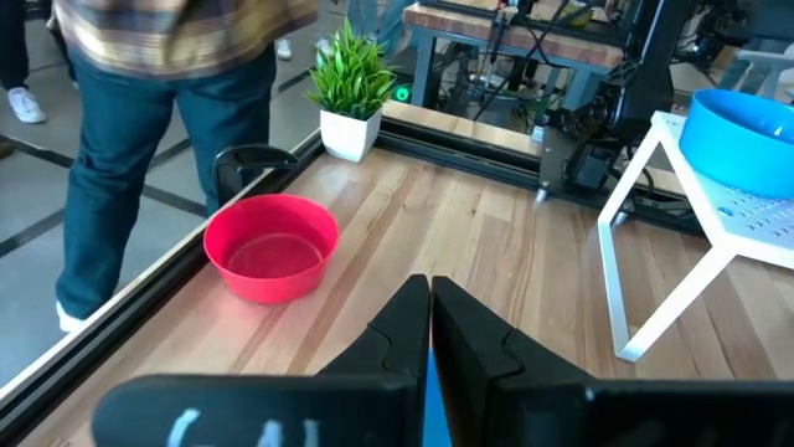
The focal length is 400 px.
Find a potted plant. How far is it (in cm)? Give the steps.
Position in the image: (354, 80)
Opposite edges: (329, 150), (364, 39)
Size in the image = √((364 − 329)² + (150 − 39)²) = 116 px
Actual size ≈ 15.4 cm
Distance = focal length × actual size ÷ size in the image = 400 × 15.4 ÷ 116 = 53.1 cm
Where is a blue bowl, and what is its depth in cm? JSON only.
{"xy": [737, 138], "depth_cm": 29.6}
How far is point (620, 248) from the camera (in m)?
0.503
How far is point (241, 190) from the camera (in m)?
0.497
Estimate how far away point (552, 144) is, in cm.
64.8
